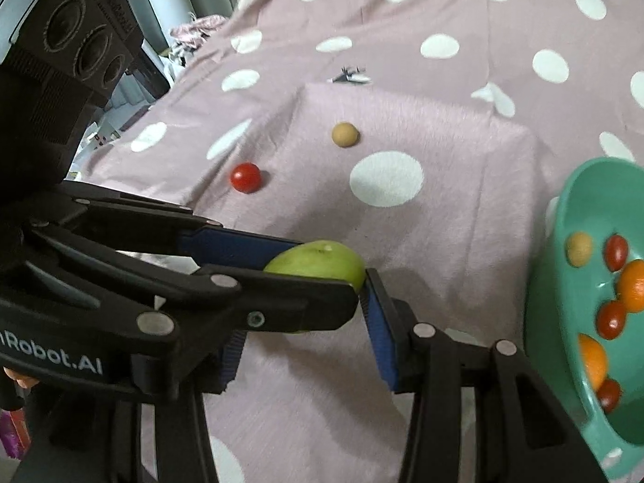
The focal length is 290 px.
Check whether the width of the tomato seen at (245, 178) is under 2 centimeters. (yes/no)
no
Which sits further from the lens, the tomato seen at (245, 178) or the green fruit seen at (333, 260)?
The tomato is further.
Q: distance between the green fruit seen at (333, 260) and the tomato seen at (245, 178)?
About 19 centimeters, straight-line.
